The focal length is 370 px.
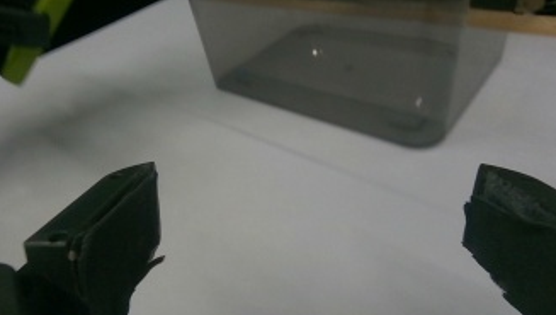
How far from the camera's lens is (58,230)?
62mm

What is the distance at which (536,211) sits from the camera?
2.79 inches

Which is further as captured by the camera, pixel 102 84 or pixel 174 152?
pixel 102 84

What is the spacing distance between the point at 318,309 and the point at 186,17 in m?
0.496

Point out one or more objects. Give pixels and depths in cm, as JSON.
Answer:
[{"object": "box", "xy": [357, 70], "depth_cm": 24.3}, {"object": "green case", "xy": [51, 11], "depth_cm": 24.7}]

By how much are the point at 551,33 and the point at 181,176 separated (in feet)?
1.295

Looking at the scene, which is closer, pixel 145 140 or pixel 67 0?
pixel 67 0

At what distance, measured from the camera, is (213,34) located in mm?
317

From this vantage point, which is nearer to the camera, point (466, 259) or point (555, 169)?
point (466, 259)

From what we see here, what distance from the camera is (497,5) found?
0.820ft

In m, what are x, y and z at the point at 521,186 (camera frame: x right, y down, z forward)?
(0.051, 0.006, 0.077)

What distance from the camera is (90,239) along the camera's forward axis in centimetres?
6.3

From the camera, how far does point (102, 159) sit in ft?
1.000

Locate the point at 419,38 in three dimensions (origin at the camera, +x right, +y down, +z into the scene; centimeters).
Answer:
(7.8, -6.6, 20.6)

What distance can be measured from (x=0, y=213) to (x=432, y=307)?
0.299 meters

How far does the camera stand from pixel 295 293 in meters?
0.187

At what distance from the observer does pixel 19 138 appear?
1.162 feet

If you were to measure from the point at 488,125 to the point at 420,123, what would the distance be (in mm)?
61
